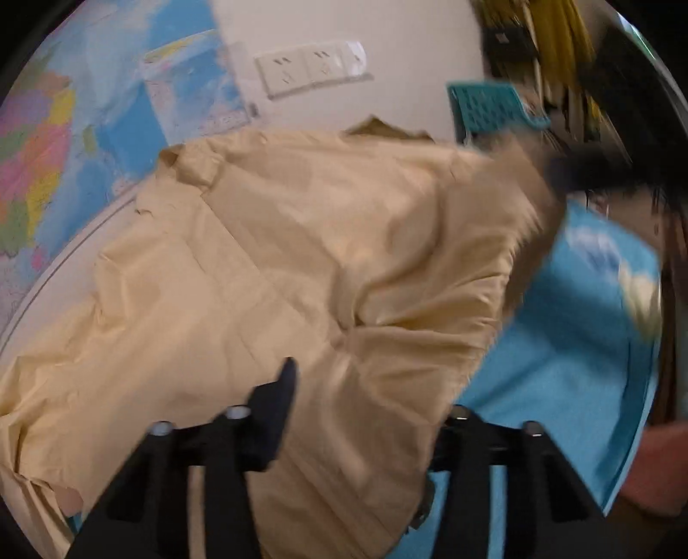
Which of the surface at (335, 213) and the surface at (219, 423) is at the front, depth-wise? Pretty sure it's the surface at (219, 423).
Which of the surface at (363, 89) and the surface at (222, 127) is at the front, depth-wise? Pretty sure it's the surface at (222, 127).
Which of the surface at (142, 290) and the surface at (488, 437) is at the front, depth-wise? Pretty sure it's the surface at (488, 437).
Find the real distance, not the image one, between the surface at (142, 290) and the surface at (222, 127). Roughly 26cm in a straight line.
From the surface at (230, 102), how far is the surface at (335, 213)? It comes to 28cm.
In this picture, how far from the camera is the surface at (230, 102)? It's roughly 29cm from the lens.
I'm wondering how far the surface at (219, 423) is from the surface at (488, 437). Around 8cm.
